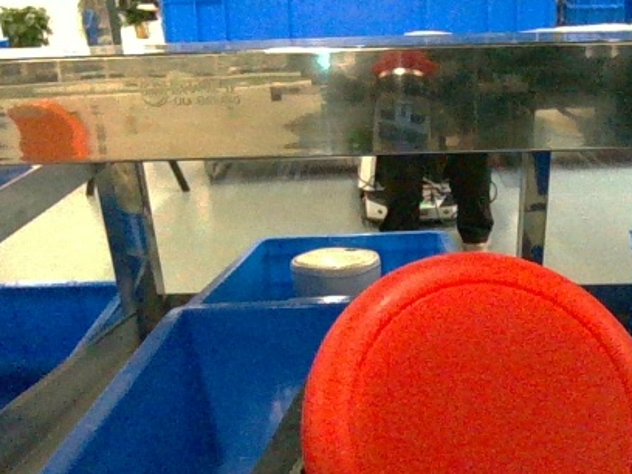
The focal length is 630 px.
<question>Based on this photo, what's the distance between the red button at [485, 414] and the spot at [200, 462]? Use centimetres. A rough figure will do. Format: JSON</question>
<answer>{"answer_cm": 62}</answer>
<question>Estimate, in the real 3D scene, the distance from the spot at [457, 457] to the spot at [270, 401]. Use centimetres. A rough figure will do. Format: JSON</question>
<answer>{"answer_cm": 63}</answer>
<question>What distance separates the spot at [152, 381] from the spot at [403, 5]? Use centimetres. A rough figure will do. Format: JSON</question>
<answer>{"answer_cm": 44}</answer>
